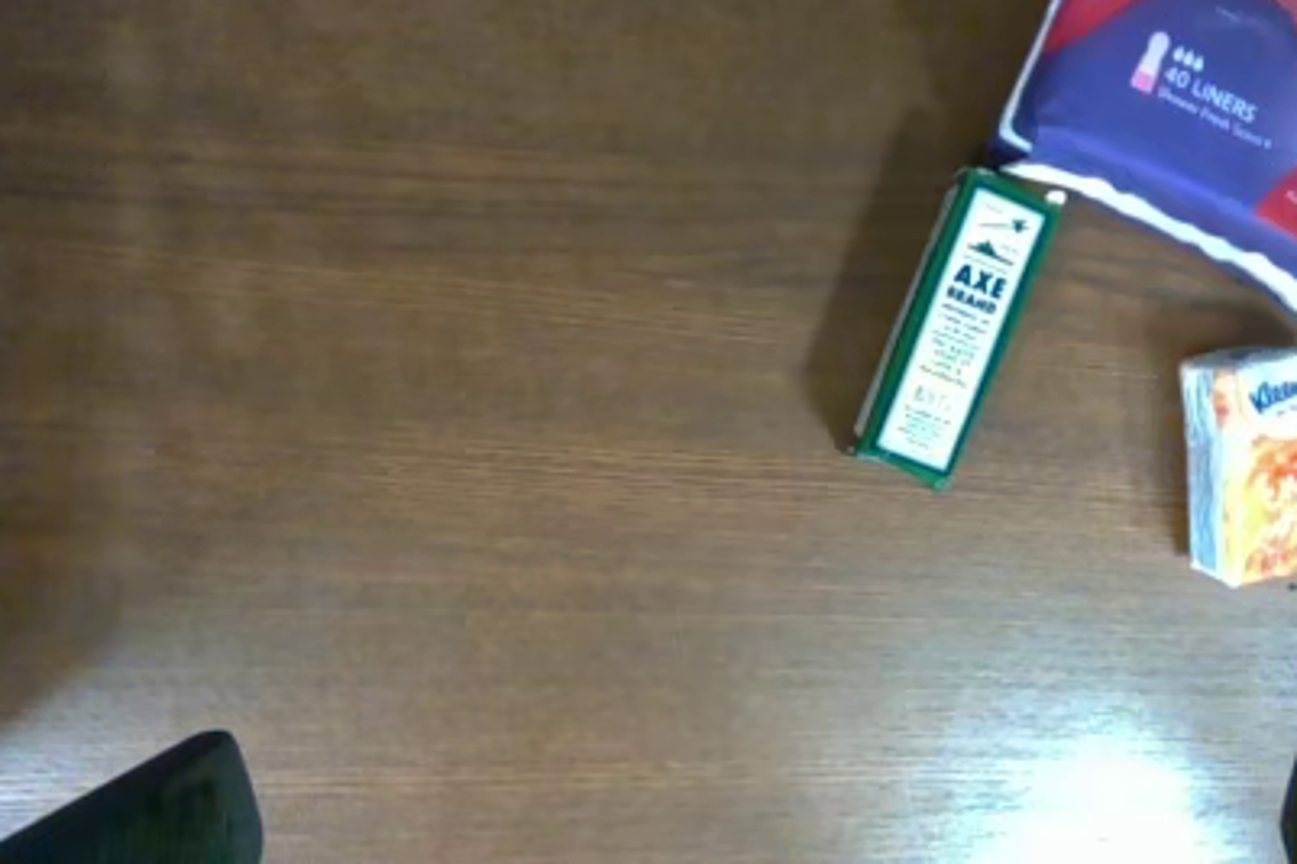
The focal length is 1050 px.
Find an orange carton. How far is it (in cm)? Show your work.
Location: (1269, 396)
Edges: (1263, 352), (1276, 575)
Size in the image = √((1276 - 1263)² + (575 - 352)²) = 223 px
Actual size ≈ 7.5 cm
Depth = focal length × actual size / size in the image = 1050 × 7.5 / 223 = 35.3 cm
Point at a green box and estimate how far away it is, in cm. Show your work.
Location: (994, 228)
Edges: (899, 466), (1012, 184)
Size in the image = √((1012 - 899)² + (466 - 184)²) = 304 px
Actual size ≈ 9.2 cm
Depth = focal length × actual size / size in the image = 1050 × 9.2 / 304 = 31.8 cm
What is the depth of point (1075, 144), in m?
0.293
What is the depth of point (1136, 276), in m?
0.356
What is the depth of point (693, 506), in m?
0.339
